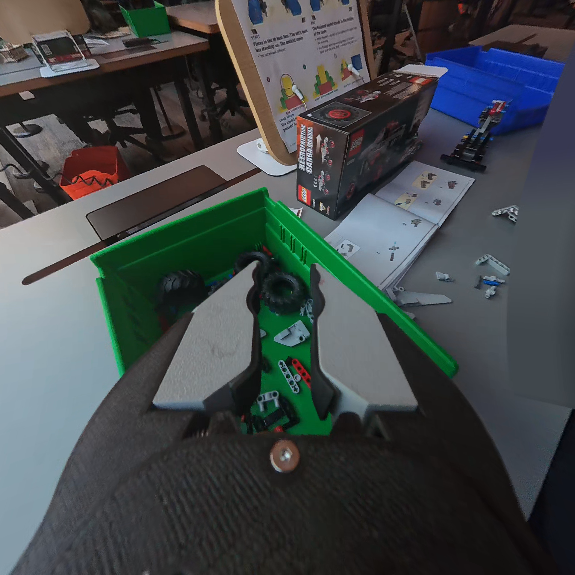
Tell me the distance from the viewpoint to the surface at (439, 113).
About 67.0 centimeters from the camera.
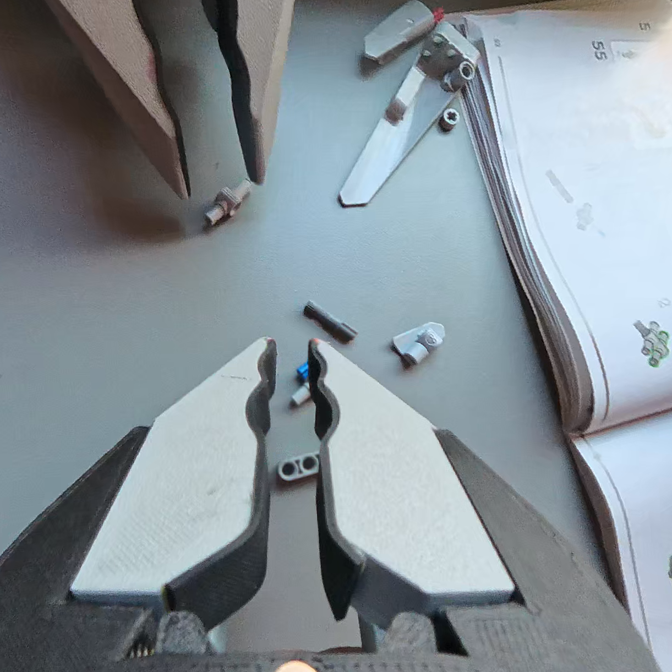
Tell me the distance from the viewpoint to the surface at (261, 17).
About 14.1 centimeters from the camera.
